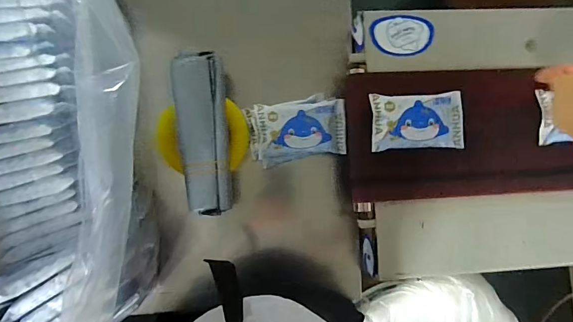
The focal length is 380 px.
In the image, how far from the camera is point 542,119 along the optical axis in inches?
22.91

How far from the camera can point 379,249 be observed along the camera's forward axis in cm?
56.8

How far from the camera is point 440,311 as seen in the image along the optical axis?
0.80m

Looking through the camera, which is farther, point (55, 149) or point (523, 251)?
point (523, 251)

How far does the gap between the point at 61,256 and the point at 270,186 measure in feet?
2.24

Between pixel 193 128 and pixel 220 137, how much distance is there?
41 mm

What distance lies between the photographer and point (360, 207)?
577mm

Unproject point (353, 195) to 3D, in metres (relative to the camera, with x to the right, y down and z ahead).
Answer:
(0.108, 0.055, 0.600)

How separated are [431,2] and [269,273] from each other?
1.28 m

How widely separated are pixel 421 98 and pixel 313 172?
511mm

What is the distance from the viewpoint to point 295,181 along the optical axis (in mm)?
1064

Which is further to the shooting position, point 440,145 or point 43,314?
point 440,145

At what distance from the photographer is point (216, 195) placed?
558 mm

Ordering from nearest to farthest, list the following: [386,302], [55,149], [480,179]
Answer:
[55,149], [480,179], [386,302]

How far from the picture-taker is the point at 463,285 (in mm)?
814

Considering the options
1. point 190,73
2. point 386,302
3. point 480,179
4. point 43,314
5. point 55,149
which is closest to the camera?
point 43,314

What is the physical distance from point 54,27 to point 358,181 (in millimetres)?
463

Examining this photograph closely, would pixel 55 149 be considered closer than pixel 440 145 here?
Yes

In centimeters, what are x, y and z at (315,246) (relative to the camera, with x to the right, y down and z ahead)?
(6.5, 18.8, 82.8)

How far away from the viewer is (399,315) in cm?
79.9

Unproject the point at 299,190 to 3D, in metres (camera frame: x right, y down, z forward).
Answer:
(0.037, 0.083, 1.066)

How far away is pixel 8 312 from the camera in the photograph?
1.340ft

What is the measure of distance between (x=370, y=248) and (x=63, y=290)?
429 millimetres
